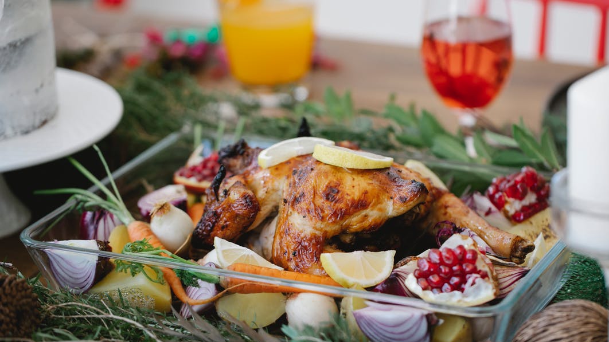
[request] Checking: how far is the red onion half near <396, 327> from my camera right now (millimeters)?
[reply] 691mm
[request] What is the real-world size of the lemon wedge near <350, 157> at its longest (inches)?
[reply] 2in
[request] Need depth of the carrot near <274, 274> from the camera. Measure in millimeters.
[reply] 753mm
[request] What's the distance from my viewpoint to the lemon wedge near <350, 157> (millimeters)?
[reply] 780mm
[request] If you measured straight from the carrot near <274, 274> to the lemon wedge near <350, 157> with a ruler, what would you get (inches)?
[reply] 4in
